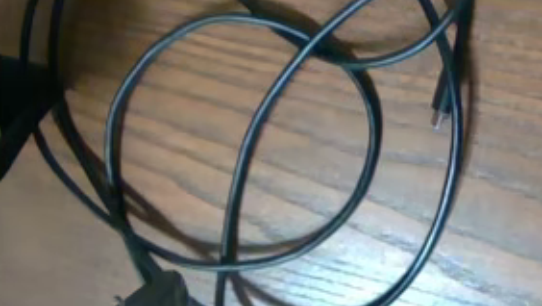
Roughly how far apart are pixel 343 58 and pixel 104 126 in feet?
0.44

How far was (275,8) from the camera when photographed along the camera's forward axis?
11.43 inches

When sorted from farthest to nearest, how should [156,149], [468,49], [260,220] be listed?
[156,149], [260,220], [468,49]

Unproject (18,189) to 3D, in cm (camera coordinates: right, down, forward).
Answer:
(-13.7, 1.9, 37.0)

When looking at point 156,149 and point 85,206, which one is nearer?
point 156,149

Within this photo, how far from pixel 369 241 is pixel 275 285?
0.05 metres

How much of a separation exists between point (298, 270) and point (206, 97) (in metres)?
0.09

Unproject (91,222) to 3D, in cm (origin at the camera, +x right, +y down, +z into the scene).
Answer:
(-9.3, 3.6, 34.9)

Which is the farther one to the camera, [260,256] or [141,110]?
[141,110]

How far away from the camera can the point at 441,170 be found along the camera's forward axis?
26.3cm

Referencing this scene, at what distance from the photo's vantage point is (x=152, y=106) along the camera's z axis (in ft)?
1.07

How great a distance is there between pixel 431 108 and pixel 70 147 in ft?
0.64

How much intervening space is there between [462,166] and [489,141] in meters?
0.02

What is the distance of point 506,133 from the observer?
249 mm

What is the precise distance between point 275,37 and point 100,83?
0.10 m

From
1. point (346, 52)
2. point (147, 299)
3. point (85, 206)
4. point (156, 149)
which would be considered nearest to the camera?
point (147, 299)

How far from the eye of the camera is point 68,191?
1.162 feet

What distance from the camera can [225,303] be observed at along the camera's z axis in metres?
0.32

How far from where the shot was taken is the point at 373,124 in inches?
10.74

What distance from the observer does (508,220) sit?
25.2 centimetres

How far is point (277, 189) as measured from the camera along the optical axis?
29.9 cm

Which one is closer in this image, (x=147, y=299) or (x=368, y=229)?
(x=147, y=299)

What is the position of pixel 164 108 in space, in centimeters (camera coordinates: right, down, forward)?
(-5.2, -2.3, 32.2)
